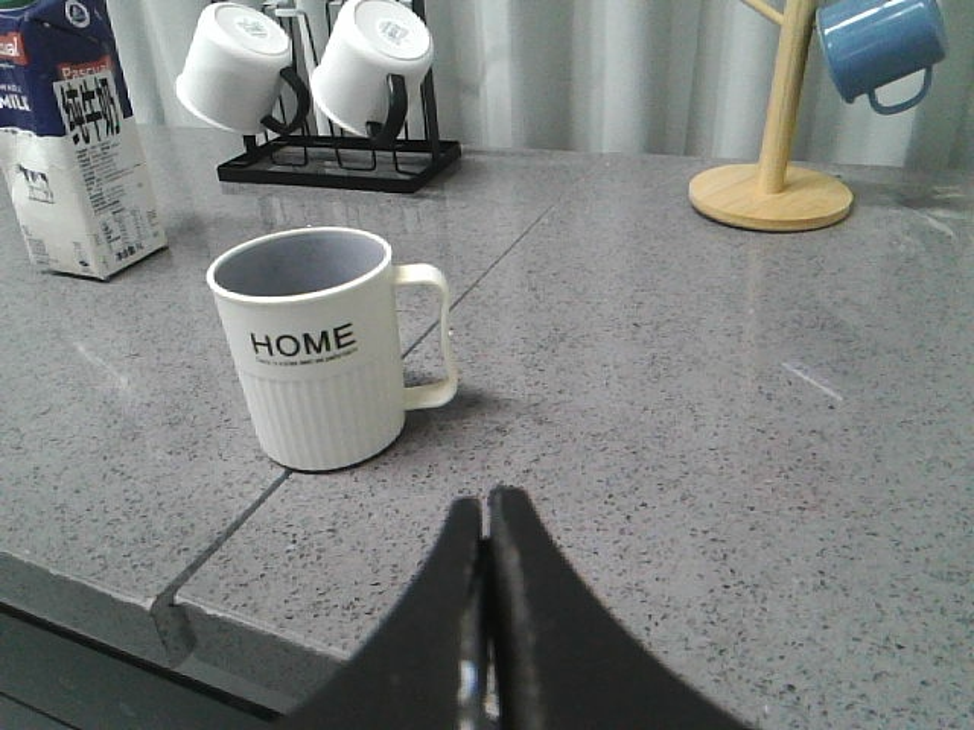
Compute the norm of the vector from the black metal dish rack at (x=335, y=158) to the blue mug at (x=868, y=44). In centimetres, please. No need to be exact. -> roughly 50 centimeters
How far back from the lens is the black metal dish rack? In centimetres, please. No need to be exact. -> roughly 79 centimeters
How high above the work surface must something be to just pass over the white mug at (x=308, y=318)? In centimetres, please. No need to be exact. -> roughly 10 centimeters
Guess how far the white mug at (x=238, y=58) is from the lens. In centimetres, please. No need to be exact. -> roughly 67 centimeters
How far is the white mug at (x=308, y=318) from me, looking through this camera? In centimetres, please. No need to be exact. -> roughly 32 centimeters
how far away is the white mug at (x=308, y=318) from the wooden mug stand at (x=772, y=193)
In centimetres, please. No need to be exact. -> roughly 44 centimeters
